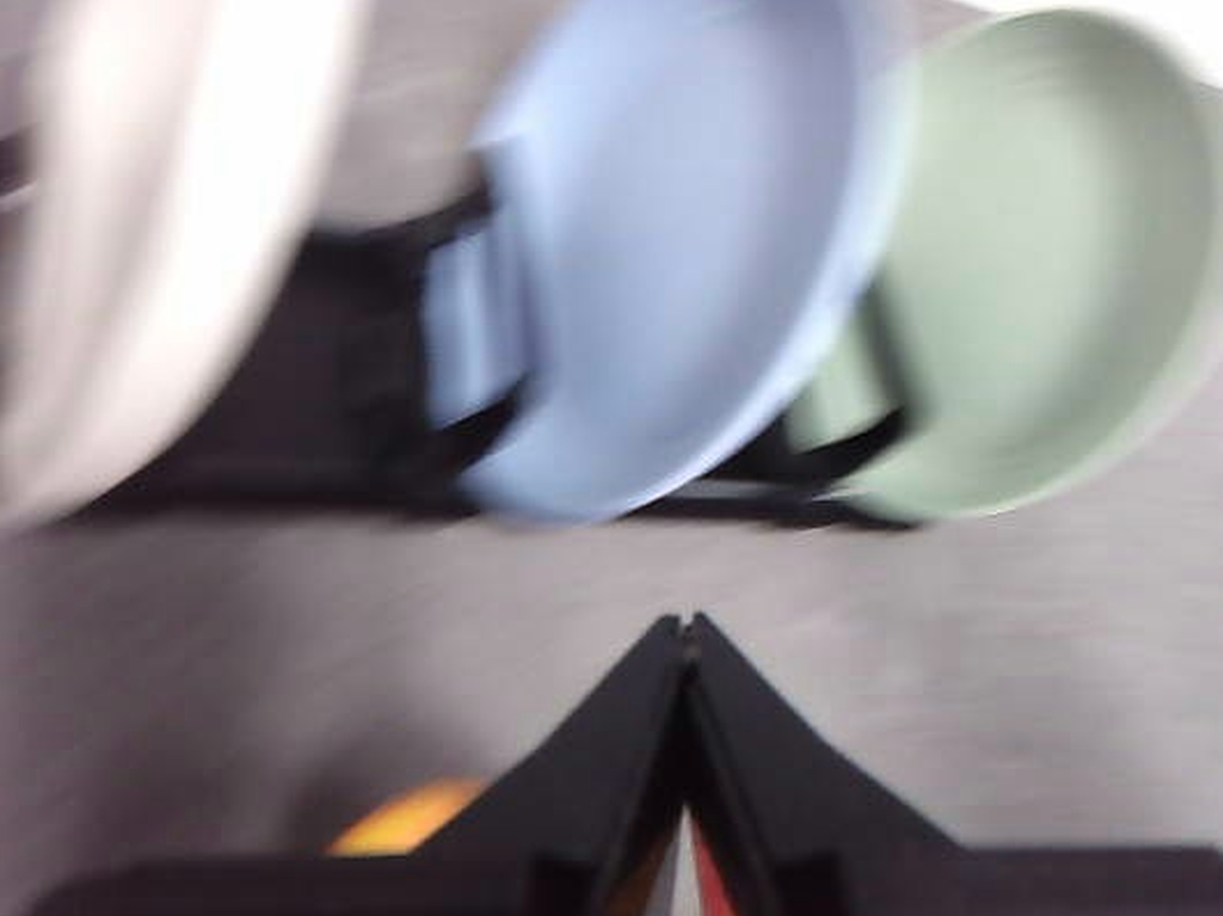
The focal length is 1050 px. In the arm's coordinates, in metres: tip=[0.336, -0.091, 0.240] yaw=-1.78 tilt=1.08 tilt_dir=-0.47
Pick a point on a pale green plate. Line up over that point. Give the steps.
Pale green plate: pixel (1058, 296)
Spot straight below the gripper: below the picture
Offset right in the picture ≈ 0.198 m
Offset up in the picture ≈ 0.231 m
Picture right, in the arm's axes = (cos(yaw), sin(yaw)) = (cos(-1.78), sin(-1.78)) = (-0.208, -0.978)
Picture up, in the arm's axes = (-sin(yaw), cos(yaw)) = (0.978, -0.208)
Move = offset right · picture right + offset up · picture up = 0.198 · (-0.208, -0.978) + 0.231 · (0.978, -0.208) = (0.185, -0.242) m
Goal = tip + move = (0.336, -0.091) + (0.185, -0.242) = (0.521, -0.333) m
Distance to move = √(0.185² + (-0.242)²) = 0.305 m
Lined up to begin with (within 0.02 m)? 0.305 ≥ 0.02, so no
